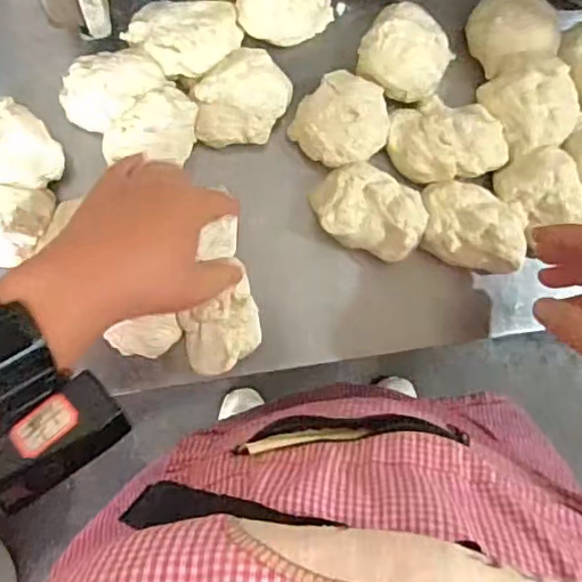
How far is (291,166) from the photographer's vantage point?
1.656ft

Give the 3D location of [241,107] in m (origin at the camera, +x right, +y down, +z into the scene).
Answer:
(-0.037, -0.137, 0.471)

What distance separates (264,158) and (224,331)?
0.147 metres

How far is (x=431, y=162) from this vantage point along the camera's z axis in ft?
1.567

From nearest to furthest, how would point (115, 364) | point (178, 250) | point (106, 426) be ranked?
point (106, 426) → point (178, 250) → point (115, 364)

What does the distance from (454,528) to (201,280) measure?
183mm

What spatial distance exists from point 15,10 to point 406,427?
0.432 meters

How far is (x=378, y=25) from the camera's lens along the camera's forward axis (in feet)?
1.599

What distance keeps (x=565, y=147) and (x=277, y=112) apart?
0.710ft

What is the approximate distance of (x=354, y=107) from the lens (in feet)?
1.533

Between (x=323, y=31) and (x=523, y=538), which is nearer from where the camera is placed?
(x=523, y=538)

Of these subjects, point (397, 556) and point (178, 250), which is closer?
point (397, 556)

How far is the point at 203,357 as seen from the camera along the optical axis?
0.455 meters

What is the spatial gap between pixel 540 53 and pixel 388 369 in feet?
2.951

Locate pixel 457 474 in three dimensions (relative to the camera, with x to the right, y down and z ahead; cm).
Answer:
(8.3, 9.2, 35.0)

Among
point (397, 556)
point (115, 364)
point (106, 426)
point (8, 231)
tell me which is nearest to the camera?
point (397, 556)

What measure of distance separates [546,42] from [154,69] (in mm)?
293

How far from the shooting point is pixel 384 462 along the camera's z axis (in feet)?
1.174

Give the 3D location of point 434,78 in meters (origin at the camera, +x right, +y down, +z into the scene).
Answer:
(0.107, -0.161, 0.488)

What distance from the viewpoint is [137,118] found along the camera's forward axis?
45.7 centimetres

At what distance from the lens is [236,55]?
0.473 m

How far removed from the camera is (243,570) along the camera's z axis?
22.5 centimetres

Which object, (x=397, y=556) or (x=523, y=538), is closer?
(x=397, y=556)
